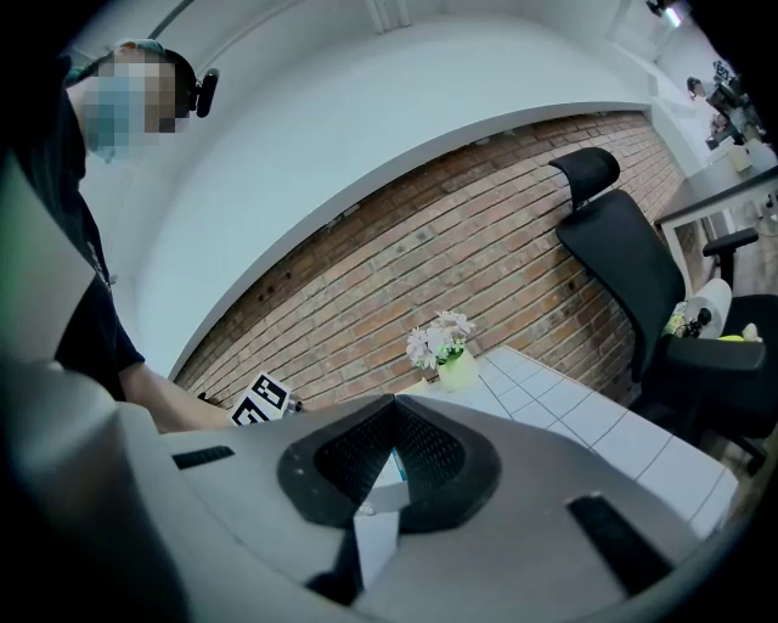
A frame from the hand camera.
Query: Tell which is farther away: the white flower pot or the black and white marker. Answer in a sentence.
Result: The white flower pot, it's more distant.
